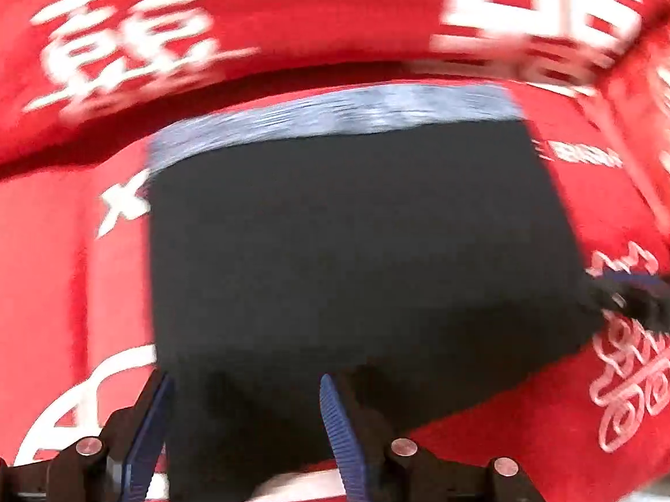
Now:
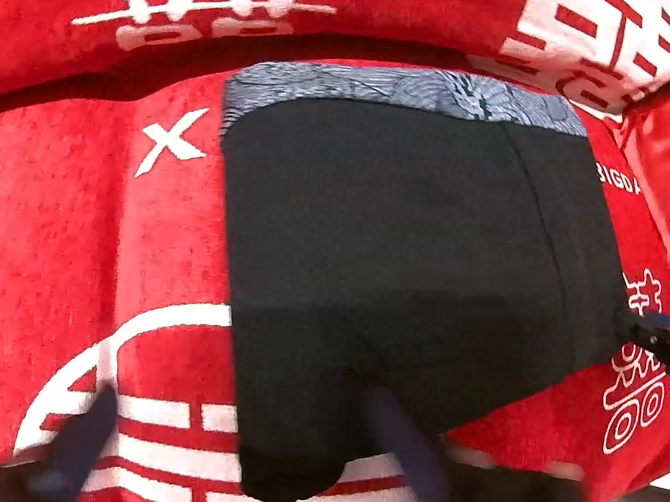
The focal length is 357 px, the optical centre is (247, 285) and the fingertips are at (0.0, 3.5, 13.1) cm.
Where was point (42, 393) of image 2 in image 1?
[32, 430]
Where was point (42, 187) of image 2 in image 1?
[24, 253]
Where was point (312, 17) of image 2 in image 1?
[234, 62]
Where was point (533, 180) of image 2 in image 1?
[460, 176]
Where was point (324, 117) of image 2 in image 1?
[222, 166]
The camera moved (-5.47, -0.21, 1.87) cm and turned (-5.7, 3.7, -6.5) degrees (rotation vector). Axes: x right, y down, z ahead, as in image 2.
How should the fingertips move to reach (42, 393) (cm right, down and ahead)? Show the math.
Same point in image 1: (32, 430)
Lens distortion: too large to triangulate
Depth by eye ≈ 20.4 cm
Right of the camera ≈ -13.7 cm
Down from the camera ≈ 7.3 cm
Offset = (right, down, depth) - fingertips = (-13.7, 7.3, 20.4) - (0.0, 3.5, 13.1) = (-13.7, 3.8, 7.3) cm
Between the fingers? no
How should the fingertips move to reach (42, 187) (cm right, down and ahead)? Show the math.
Same point in image 1: (24, 253)
Lens distortion: too large to triangulate
Depth by eye ≈ 24.6 cm
Right of the camera ≈ -16.4 cm
Down from the camera ≈ -7.8 cm
Offset = (right, down, depth) - fingertips = (-16.4, -7.8, 24.6) - (0.0, 3.5, 13.1) = (-16.4, -11.3, 11.5) cm
Between the fingers? no
